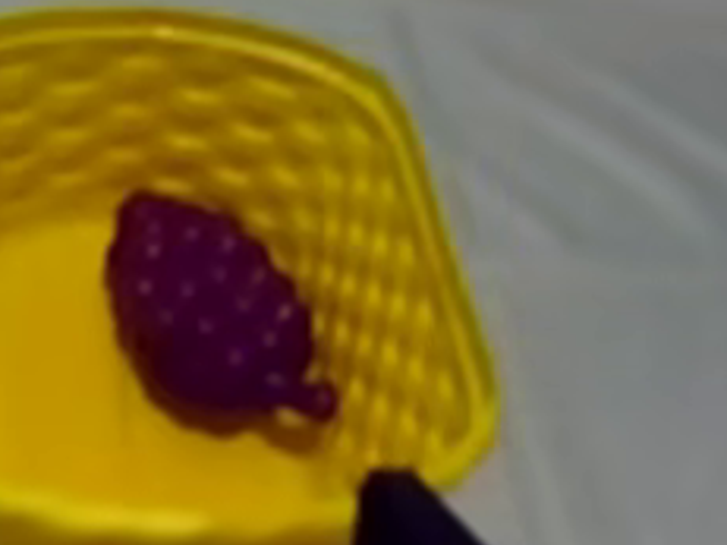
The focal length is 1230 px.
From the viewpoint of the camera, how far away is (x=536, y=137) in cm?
60.4

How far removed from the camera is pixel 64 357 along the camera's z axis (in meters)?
0.438

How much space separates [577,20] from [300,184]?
0.955 ft

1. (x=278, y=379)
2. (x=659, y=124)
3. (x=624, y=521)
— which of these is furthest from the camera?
(x=659, y=124)

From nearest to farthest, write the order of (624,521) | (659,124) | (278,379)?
(278,379) < (624,521) < (659,124)

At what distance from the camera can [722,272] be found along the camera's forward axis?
574 millimetres

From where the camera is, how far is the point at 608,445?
48.6 cm

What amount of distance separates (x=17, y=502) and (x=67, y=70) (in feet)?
0.636

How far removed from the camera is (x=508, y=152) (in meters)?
0.590

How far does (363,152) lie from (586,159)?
199 millimetres

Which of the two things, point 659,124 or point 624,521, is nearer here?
point 624,521

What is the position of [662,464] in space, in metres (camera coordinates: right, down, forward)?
(0.123, 0.078, 0.485)

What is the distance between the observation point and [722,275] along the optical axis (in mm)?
574

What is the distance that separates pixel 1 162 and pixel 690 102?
39.3 centimetres

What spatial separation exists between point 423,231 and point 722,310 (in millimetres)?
217

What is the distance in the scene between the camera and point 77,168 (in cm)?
45.7

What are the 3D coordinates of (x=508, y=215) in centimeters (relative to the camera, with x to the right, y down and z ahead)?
(6.7, -2.6, 56.1)

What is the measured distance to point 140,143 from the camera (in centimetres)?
45.9

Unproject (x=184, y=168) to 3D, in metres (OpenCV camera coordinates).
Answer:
(-0.069, -0.040, 0.469)

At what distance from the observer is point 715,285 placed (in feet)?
1.862

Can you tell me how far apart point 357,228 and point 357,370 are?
5.1cm
